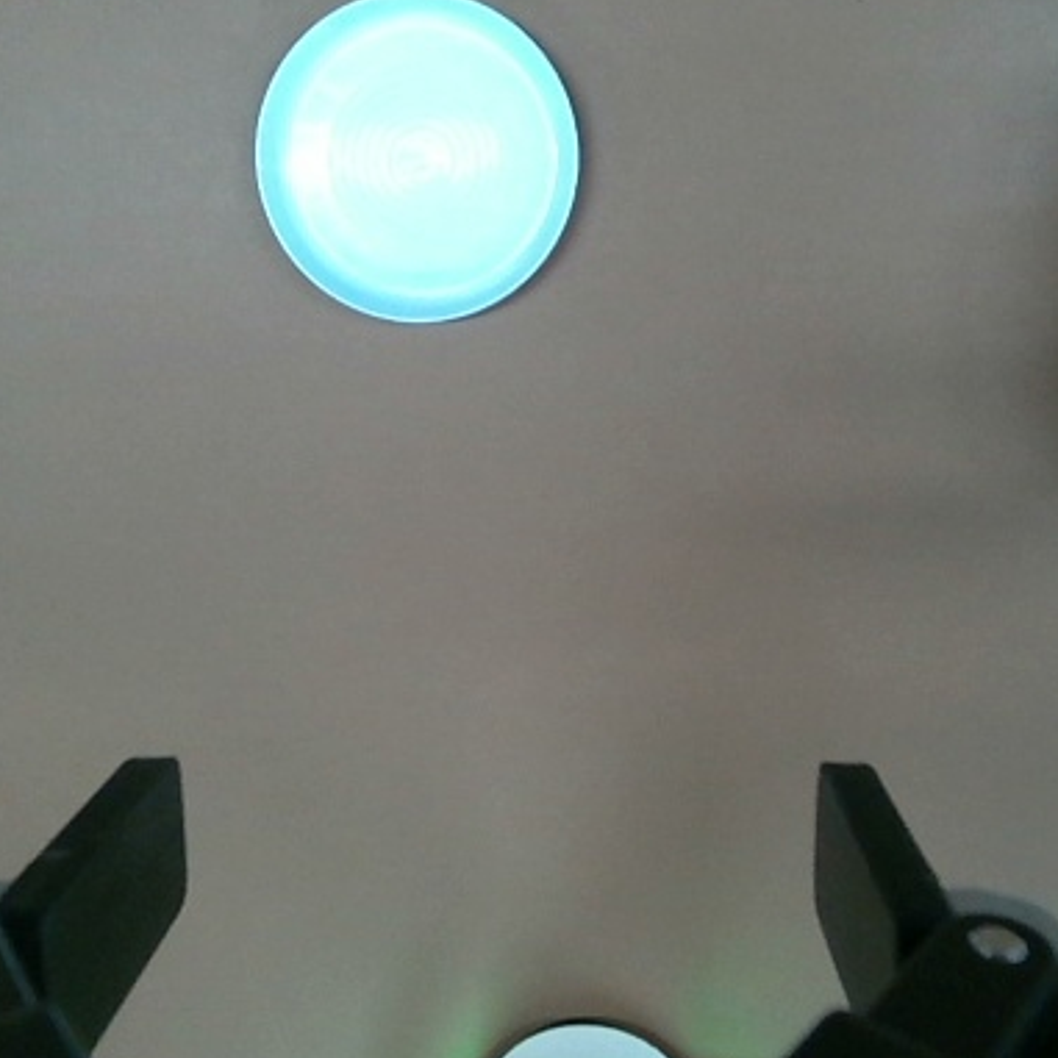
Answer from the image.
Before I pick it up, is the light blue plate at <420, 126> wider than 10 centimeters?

Yes.

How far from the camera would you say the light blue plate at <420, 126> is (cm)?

61.8

